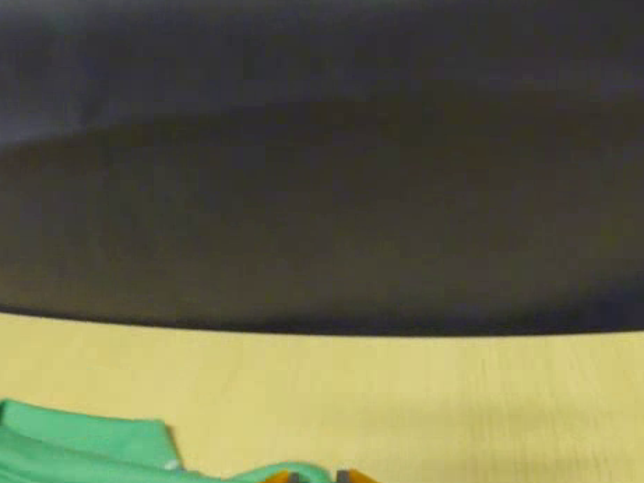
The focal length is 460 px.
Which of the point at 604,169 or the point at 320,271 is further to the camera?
the point at 320,271

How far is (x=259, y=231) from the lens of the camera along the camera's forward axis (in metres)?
0.249

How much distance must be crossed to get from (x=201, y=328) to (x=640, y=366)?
30.1cm

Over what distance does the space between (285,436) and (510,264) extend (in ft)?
0.529

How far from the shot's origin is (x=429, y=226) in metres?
0.230

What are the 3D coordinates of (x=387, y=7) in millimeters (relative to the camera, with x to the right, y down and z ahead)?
(28, -115, 168)

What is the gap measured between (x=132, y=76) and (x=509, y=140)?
19.0 cm

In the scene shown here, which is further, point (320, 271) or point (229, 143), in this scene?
point (320, 271)

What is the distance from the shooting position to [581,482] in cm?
15.9

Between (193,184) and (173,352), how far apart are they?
0.131m

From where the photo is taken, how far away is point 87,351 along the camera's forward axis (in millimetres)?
286

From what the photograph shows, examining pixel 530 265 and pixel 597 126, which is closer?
pixel 597 126

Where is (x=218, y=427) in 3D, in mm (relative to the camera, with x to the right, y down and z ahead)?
(-56, 114, 219)

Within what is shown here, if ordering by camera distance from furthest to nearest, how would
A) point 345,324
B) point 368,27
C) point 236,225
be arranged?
1. point 345,324
2. point 236,225
3. point 368,27

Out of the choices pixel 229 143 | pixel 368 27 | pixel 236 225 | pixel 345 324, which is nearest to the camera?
pixel 368 27

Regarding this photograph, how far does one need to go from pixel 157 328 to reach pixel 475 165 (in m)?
0.246

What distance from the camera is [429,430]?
205mm

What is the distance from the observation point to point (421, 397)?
227 millimetres

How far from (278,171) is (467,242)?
10.8cm

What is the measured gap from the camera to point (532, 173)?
20.1 cm

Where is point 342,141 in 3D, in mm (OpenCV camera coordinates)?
(10, -54, 210)

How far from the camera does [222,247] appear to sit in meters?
0.260

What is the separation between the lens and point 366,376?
0.247 metres
